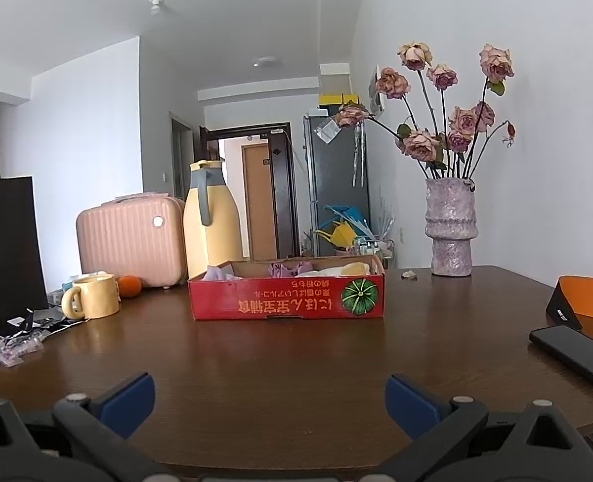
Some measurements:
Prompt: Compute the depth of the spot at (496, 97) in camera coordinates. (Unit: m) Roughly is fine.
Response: 0.9 m

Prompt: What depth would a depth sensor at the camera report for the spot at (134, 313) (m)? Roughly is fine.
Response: 0.7 m

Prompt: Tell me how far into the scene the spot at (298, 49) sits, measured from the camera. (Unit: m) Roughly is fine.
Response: 3.7 m

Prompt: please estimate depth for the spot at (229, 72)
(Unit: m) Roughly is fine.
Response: 4.2 m

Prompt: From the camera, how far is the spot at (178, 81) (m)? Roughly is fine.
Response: 3.9 m

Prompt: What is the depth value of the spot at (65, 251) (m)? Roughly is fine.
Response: 3.0 m

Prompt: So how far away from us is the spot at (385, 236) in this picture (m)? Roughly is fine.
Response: 2.7 m

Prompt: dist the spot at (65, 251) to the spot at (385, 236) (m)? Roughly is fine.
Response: 2.9 m

